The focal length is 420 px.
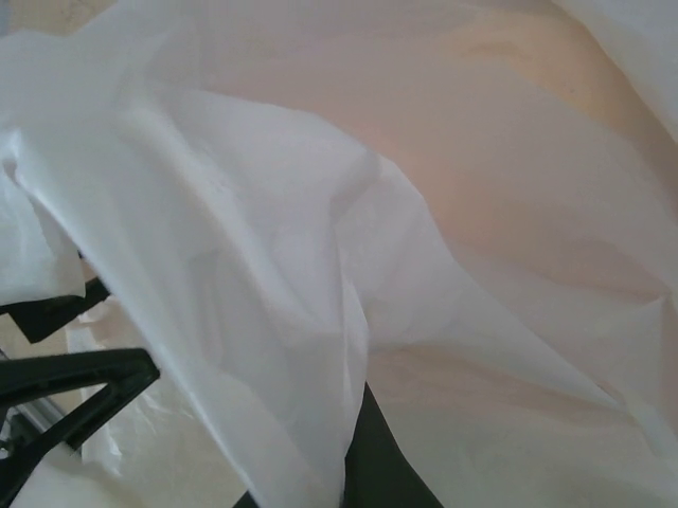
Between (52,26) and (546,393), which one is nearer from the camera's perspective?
(546,393)

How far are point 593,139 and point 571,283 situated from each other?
6.3 centimetres

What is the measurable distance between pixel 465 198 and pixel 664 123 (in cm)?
8.4

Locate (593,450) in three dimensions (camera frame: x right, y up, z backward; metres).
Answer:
(0.108, -0.084, -0.174)

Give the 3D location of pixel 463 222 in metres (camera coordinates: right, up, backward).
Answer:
(0.065, 0.015, -0.213)

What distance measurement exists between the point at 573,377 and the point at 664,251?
0.209 ft

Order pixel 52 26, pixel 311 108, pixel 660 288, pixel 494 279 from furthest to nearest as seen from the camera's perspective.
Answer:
pixel 52 26, pixel 311 108, pixel 494 279, pixel 660 288

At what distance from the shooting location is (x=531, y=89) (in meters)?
0.193

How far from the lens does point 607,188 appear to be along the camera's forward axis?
6.83 inches

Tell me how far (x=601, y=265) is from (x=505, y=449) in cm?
9.5

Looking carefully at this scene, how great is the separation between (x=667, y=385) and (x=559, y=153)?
4.06 inches

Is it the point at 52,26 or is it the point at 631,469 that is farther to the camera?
the point at 52,26

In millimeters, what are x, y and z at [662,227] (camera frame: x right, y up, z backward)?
(128, 10, -163)

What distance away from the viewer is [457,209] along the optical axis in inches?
8.47

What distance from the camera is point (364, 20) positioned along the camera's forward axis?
0.239 m

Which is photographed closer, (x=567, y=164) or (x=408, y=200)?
(x=567, y=164)

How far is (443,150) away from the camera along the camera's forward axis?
22.1cm

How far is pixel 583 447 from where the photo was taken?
177 millimetres

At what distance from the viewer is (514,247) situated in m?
0.201

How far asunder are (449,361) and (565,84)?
0.141 meters

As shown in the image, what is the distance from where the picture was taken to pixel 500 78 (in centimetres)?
20.3

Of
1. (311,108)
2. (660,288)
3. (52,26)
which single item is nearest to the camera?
(660,288)

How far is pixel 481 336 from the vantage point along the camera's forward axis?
20.0cm
